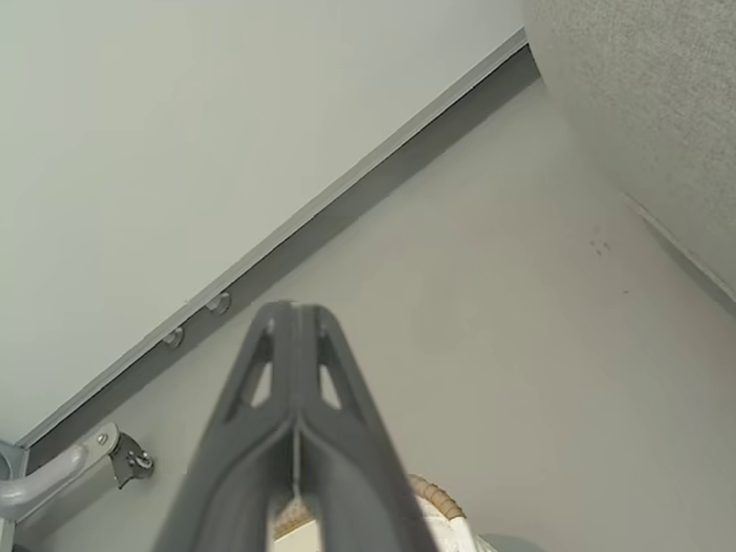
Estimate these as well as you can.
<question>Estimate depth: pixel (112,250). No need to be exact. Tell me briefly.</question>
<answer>From the viewpoint of this photo, pixel (112,250) is 78 cm away.</answer>
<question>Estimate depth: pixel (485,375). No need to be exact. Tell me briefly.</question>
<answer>From the viewpoint of this photo, pixel (485,375) is 63 cm away.</answer>
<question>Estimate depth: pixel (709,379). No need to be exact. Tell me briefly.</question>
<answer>From the viewpoint of this photo, pixel (709,379) is 51 cm away.</answer>
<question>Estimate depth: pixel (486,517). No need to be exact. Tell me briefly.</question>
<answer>From the viewpoint of this photo, pixel (486,517) is 55 cm away.</answer>
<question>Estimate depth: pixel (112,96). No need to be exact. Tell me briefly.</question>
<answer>From the viewpoint of this photo, pixel (112,96) is 67 cm away.</answer>
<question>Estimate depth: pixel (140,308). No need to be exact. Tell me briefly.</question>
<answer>From the viewpoint of this photo, pixel (140,308) is 85 cm away.</answer>
